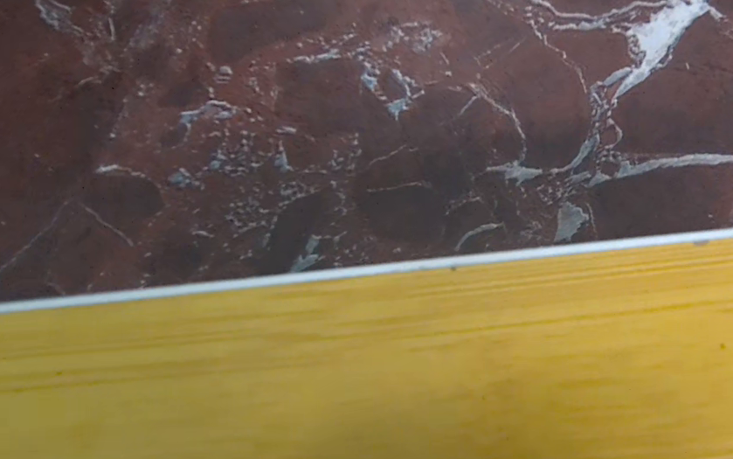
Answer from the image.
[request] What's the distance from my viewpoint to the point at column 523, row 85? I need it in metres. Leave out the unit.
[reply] 0.209
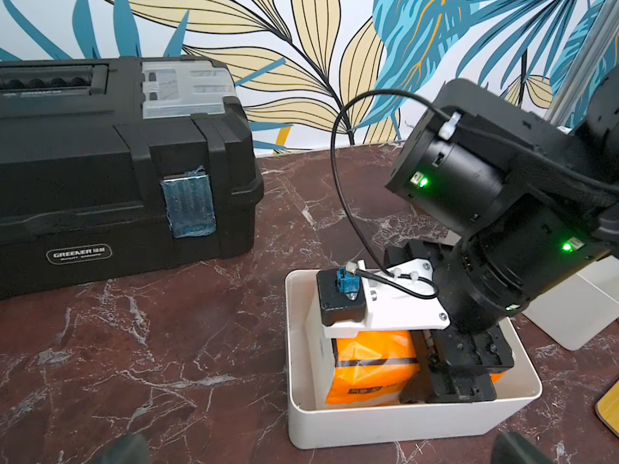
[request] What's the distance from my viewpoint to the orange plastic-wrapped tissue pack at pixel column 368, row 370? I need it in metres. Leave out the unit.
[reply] 0.275
